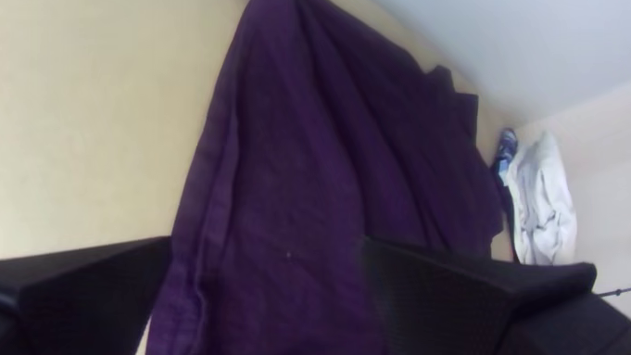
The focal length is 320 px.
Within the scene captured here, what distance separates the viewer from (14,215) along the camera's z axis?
0.137m

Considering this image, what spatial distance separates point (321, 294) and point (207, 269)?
105mm

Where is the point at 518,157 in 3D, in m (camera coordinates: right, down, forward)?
(0.449, -0.038, 0.598)

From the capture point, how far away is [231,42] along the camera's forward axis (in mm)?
273

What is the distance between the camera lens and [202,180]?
22.7 cm

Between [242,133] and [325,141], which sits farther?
[325,141]

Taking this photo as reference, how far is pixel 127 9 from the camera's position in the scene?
213mm

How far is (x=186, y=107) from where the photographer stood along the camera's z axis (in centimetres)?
23.3

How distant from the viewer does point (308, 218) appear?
27.6cm

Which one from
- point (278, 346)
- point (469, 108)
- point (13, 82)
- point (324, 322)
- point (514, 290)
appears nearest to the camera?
point (514, 290)

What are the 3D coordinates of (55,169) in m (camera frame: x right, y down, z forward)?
(-0.172, -0.004, 0.162)

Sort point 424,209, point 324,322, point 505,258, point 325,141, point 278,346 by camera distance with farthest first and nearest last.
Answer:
point 505,258 → point 424,209 → point 325,141 → point 324,322 → point 278,346

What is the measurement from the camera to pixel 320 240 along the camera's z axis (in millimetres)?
278

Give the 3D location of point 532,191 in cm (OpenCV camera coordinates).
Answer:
(43.9, 3.2, 53.4)

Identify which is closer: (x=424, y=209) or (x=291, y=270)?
(x=291, y=270)

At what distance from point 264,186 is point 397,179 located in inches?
6.35

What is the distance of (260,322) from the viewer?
0.749ft

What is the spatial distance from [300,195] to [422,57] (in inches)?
15.35

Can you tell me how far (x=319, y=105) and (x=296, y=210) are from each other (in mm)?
104

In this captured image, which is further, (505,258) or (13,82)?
(505,258)

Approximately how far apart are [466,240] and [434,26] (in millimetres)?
528

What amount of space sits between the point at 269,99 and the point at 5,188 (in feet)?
0.748

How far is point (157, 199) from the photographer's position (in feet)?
0.674
